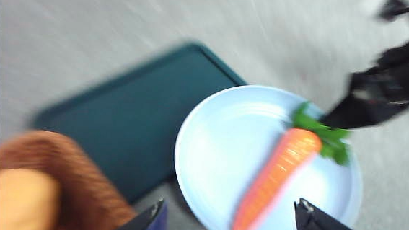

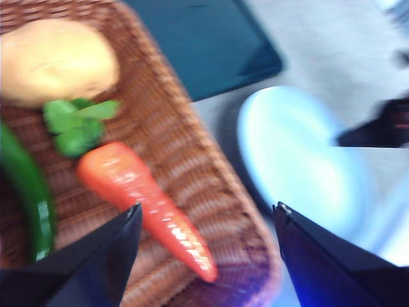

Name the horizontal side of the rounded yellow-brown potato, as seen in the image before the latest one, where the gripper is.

right

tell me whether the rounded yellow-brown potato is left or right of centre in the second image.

left

